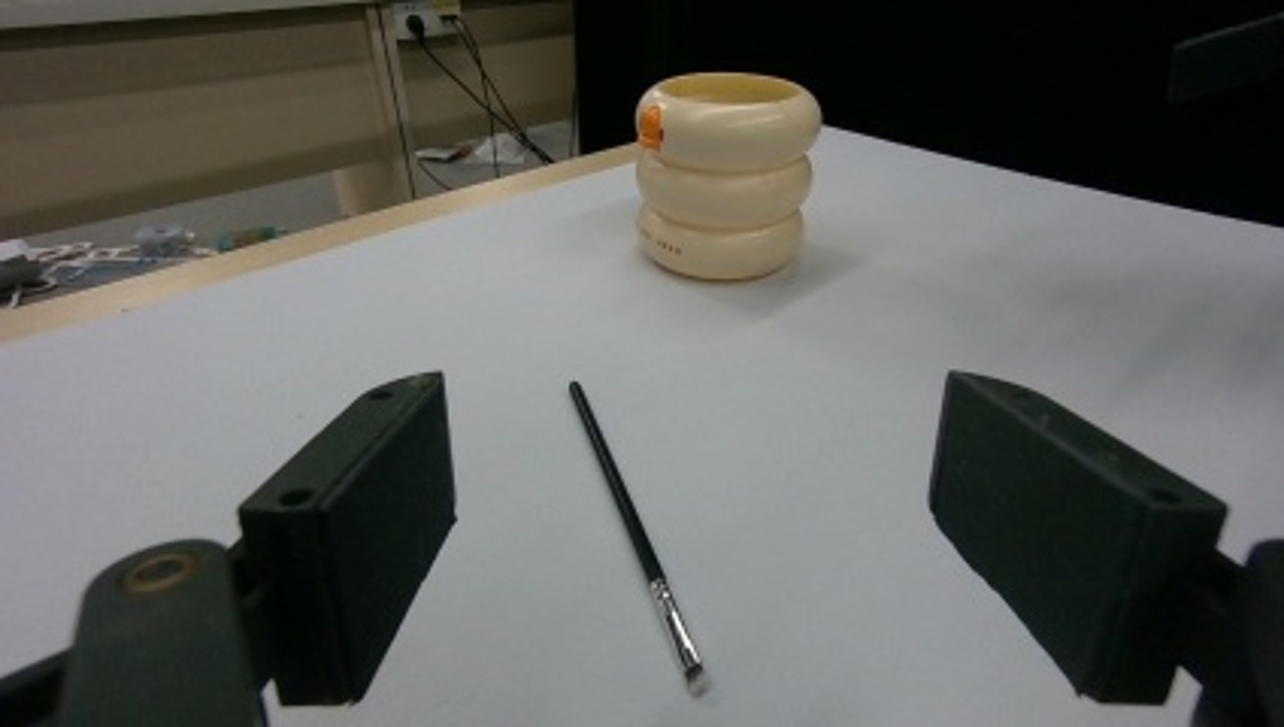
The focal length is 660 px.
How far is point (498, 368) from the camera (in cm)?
31.1
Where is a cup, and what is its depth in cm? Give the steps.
Location: (728, 177)
Endpoints: (637, 177), (810, 177)
Size in pixels = 810 - 637 = 173 px
Physical size: about 9.6 cm
Depth = focal length * physical size / size in pixels = 660 * 9.6 / 173 = 36.6 cm
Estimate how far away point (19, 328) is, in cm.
33.1
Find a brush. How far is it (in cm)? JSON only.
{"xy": [634, 528], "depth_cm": 22.7}
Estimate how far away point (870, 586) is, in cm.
21.3
